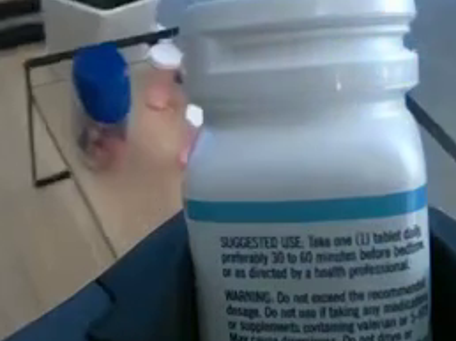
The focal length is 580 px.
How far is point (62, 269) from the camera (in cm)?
56.1
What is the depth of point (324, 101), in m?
0.080
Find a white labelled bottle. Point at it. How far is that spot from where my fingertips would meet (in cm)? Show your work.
Where the fingertips would meet: at (310, 230), depth ≈ 10.9 cm
White labelled bottle: at (306, 200), depth ≈ 7.8 cm
Ahead = object depth − fingertip depth = 7.8 − 10.9 = -3.1 cm
Right of the fingertips ≈ -0.4 cm
Down from the fingertips ≈ -0.9 cm
Distance = √(ahead² + right² + down²) = √((-3.1)² + (-0.4)² + (-0.9)²) = 3.3 cm
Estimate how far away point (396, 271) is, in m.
0.079
